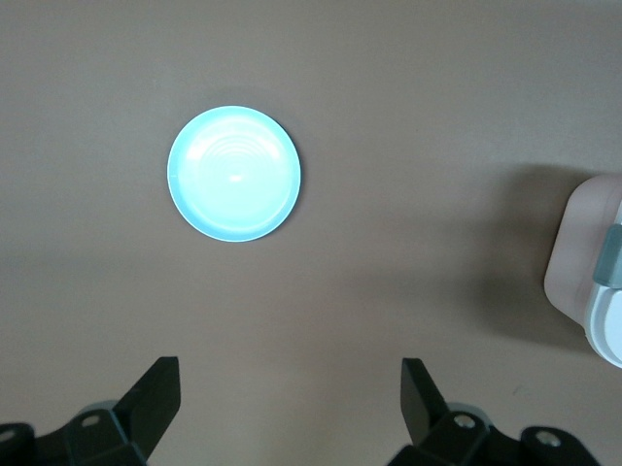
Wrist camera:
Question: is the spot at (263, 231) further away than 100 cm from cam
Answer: no

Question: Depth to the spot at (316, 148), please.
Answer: ~52.6 cm

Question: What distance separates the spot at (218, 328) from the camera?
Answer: ~57.7 cm

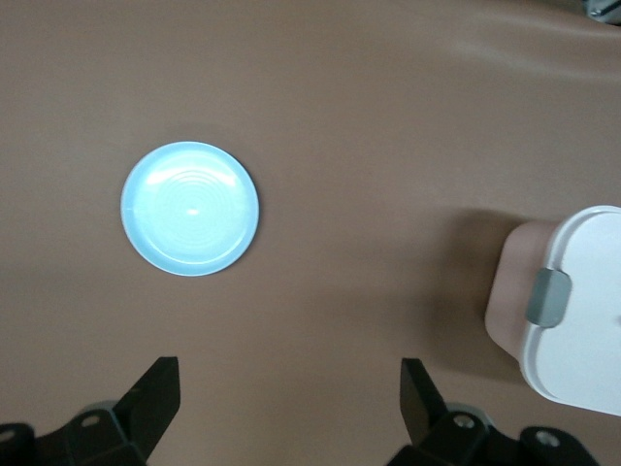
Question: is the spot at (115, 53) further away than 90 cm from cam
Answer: no

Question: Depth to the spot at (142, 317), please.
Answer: ~54.6 cm

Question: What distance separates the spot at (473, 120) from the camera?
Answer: ~55.5 cm

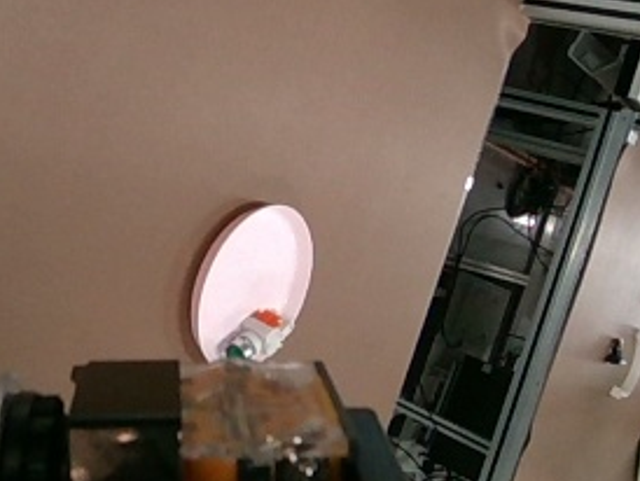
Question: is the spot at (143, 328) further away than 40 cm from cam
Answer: yes

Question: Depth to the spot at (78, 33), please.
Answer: ~67.3 cm

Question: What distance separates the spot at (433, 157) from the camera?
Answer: ~121.3 cm

